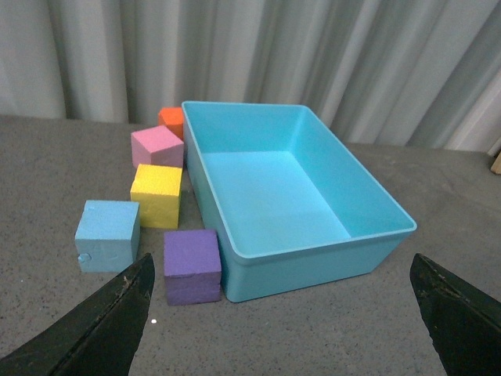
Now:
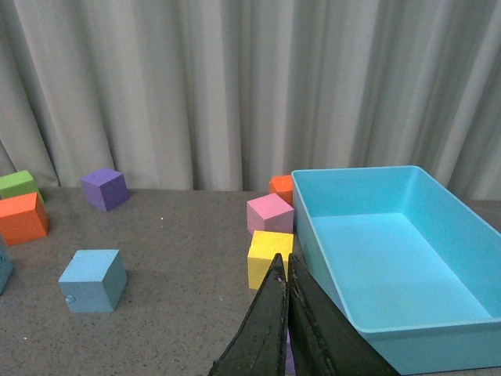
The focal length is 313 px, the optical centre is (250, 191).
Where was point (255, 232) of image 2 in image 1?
[140, 165]
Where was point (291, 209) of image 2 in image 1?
[181, 143]
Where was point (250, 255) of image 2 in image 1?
[134, 190]
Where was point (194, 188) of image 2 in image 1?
[67, 116]
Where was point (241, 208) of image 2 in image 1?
[126, 142]
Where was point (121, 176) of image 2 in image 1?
out of view
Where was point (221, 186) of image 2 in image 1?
[102, 116]
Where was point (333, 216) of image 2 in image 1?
[224, 153]
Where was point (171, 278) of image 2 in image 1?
[37, 219]
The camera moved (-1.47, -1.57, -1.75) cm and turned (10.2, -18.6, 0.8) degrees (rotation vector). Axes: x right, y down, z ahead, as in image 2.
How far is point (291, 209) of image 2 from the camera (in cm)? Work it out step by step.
Same point in image 1: (181, 143)
Lens distortion: small
With the camera's turn undone = (181, 143) rotated by (-10.2, 18.6, -0.8) degrees = (284, 200)
Parallax in y = 200 - 209 = -9 px, too small to triangulate
Depth ≈ 51.2 cm
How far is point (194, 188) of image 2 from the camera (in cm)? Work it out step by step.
Same point in image 1: (67, 116)
Lens distortion: small
With the camera's turn undone = (67, 116) rotated by (-10.2, 18.6, -0.8) degrees = (187, 180)
Parallax in y = 180 - 188 = -8 px, too small to triangulate
Depth ≈ 73.0 cm
